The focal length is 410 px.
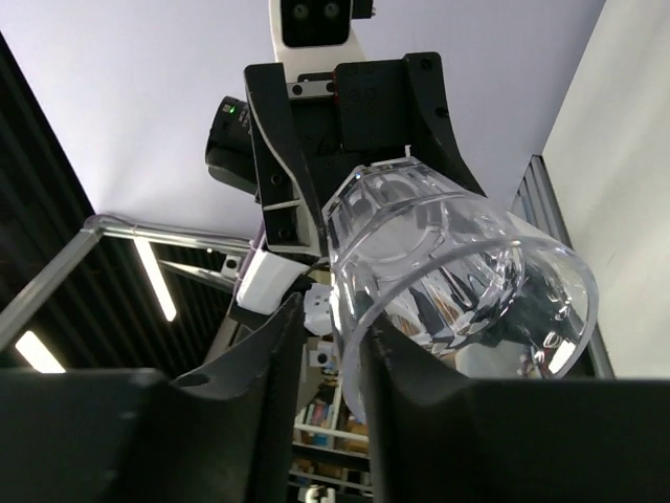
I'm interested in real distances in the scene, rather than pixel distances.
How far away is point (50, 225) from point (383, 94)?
9.652 ft

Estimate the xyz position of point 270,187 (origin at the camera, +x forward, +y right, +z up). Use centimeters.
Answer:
(22.3, -3.6, 3.5)

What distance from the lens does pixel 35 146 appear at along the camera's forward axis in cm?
232.5

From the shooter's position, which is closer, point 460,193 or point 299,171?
point 460,193

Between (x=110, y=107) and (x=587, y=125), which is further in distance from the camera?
(x=110, y=107)

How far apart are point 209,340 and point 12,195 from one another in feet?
8.093

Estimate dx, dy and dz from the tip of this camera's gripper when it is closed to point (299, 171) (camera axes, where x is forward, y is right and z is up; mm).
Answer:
(37, -14, 54)

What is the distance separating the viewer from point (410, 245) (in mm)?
127

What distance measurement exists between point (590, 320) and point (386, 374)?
0.292 feet

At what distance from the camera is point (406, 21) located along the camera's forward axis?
58.4 centimetres

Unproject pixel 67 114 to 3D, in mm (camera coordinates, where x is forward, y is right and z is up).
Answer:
(781, -518, 262)

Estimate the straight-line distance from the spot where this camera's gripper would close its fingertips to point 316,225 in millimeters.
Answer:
46

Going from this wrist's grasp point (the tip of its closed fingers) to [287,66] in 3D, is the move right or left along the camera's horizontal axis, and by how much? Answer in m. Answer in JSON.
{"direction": "left", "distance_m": 0.025}

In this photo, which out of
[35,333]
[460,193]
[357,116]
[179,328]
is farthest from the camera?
[179,328]

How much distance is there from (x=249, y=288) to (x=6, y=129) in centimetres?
242.8

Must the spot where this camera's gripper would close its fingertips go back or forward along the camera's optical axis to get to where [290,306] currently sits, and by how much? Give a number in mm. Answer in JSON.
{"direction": "back", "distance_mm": 21}

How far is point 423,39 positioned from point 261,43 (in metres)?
0.244

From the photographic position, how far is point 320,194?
0.736ft

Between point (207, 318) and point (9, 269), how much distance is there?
2.012 meters

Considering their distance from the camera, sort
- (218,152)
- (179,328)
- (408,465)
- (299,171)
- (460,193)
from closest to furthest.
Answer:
(408,465), (460,193), (299,171), (218,152), (179,328)

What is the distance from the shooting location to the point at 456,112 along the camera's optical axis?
0.664 m

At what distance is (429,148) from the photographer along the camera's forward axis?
0.701ft

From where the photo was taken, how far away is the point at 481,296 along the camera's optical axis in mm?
149

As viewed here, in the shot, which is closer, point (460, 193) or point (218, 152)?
point (460, 193)

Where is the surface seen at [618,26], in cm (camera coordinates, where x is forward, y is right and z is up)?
(46.1, 32.0, 25.5)

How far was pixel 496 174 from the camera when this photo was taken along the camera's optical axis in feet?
2.393

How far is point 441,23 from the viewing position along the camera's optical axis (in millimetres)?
579
